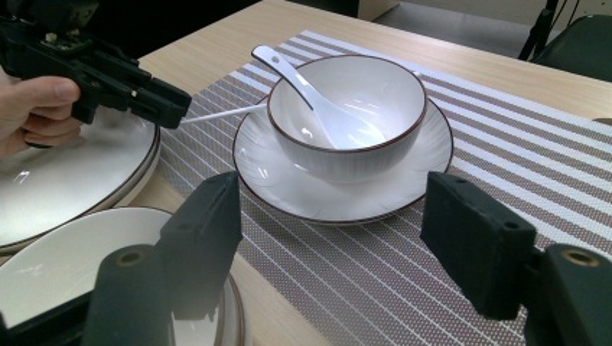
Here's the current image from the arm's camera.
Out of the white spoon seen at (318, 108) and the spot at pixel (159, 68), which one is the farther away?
spot at pixel (159, 68)
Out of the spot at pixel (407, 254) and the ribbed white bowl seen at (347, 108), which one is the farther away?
ribbed white bowl seen at (347, 108)
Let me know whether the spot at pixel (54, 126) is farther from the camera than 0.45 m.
no
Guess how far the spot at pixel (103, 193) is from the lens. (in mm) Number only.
278
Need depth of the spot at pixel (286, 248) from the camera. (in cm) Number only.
23.3
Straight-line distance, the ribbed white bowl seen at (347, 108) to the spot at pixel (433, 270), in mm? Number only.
142
